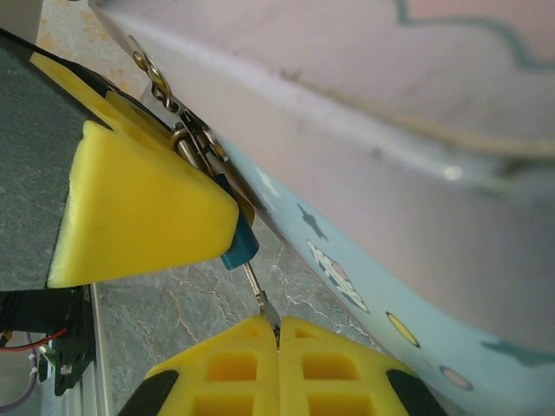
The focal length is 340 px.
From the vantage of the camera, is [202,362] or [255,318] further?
[255,318]

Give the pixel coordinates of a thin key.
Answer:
(263, 297)

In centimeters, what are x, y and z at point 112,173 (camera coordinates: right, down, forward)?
(-3.4, -0.6, 6.8)

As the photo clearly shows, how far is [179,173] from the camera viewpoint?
0.248 feet

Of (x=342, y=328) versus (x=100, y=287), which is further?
(x=100, y=287)

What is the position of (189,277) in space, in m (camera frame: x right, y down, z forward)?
(-0.077, 0.061, 0.285)

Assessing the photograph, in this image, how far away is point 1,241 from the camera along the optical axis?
0.068 m

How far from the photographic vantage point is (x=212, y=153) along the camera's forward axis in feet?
0.304

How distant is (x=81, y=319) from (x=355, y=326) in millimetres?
349

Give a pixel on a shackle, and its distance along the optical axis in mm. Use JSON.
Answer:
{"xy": [186, 139], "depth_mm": 89}

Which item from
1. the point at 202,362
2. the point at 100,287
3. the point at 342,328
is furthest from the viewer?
the point at 100,287

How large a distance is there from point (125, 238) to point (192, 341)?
208 mm

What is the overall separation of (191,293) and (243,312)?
6.7 centimetres

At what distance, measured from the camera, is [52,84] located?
70 mm

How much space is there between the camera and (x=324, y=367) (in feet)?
0.240

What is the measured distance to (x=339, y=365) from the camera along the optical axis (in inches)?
2.86

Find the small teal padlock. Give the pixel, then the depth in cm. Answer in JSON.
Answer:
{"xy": [239, 247], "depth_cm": 9.1}

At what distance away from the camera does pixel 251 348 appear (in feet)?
0.238

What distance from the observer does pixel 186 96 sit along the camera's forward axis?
0.232ft
